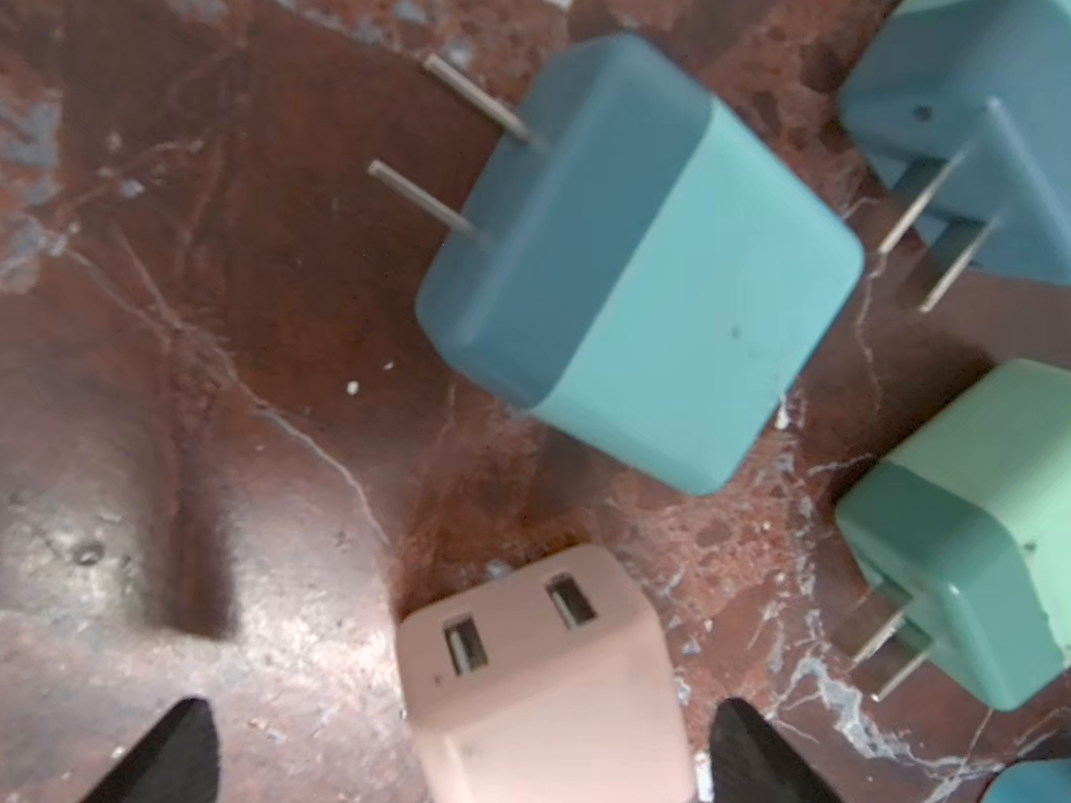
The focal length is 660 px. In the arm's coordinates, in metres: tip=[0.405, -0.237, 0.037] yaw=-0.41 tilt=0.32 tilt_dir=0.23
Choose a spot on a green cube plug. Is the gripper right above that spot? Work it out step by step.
Green cube plug: at (1014, 530)
Spot straight below the gripper: (463, 735)
Gap right in the image ~ 0.090 m
Gap up in the image ~ 0.022 m
Image right, in the arm's axes = (cos(yaw), sin(yaw)) = (cos(-0.41), sin(-0.41)) = (0.917, -0.399)
Image up, in the arm's axes = (-sin(yaw), cos(yaw)) = (0.399, 0.917)
Move = gap right * image right + gap up * image up = 0.090 * (0.917, -0.399) + 0.022 * (0.399, 0.917) = (0.091, -0.016) m
New position = tip + move = (0.405, -0.237) + (0.091, -0.016) = (0.496, -0.253) m
Length of the move = sqrt(0.091**2 + (-0.016)**2) = 0.092 m
Lined up (within 0.02 m)? 0.092 >= 0.02, so no
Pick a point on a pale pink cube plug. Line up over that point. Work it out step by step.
Pale pink cube plug: at (541, 737)
Spot straight below the gripper: (463, 735)
Gap right in the image ~ 0.011 m
Gap up in the image ~ -0.001 m
Image right, in the arm's axes = (cos(yaw), sin(yaw)) = (cos(-0.41), sin(-0.41)) = (0.917, -0.399)
Image up, in the arm's axes = (-sin(yaw), cos(yaw)) = (0.399, 0.917)
Move = gap right * image right + gap up * image up = 0.011 * (0.917, -0.399) + (-0.001) * (0.399, 0.917) = (0.010, -0.005) m
New position = tip + move = (0.405, -0.237) + (0.010, -0.005) = (0.415, -0.242) m
Length of the move = sqrt(0.010**2 + (-0.005)**2) = 0.011 m
Lined up to begin with (within 0.02 m)? 0.011 < 0.02, so yes
